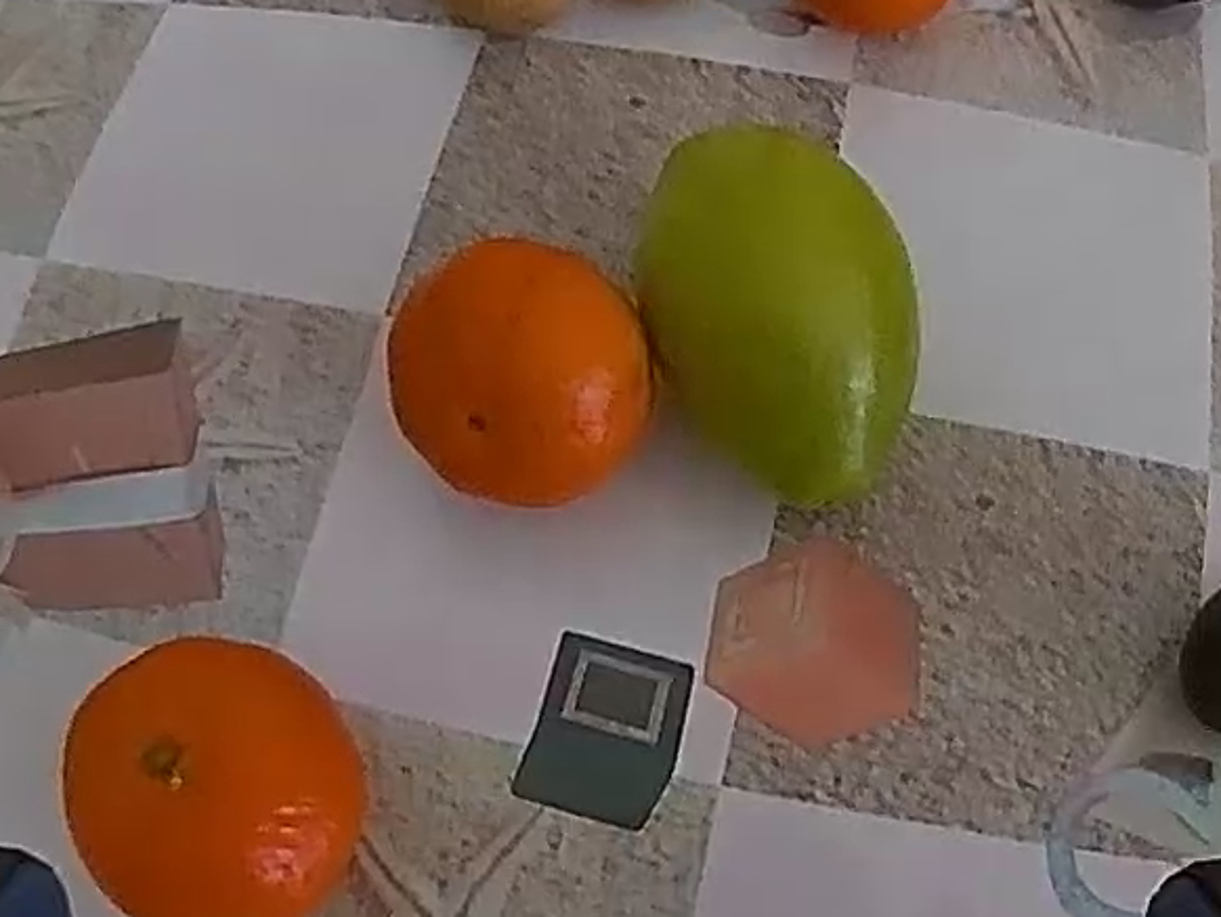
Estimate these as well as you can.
Q: If a tool sweeps the tangerine near <206, 769> rightward in the camera image, does the tangerine near <206, 769> get closer to the green fruit near <777, 267>?
A: Yes
Q: If a cursor that belongs on the green fruit near <777, 267> sat on the tangerine near <206, 769> instead, which way would it be off, left or right?
A: Left
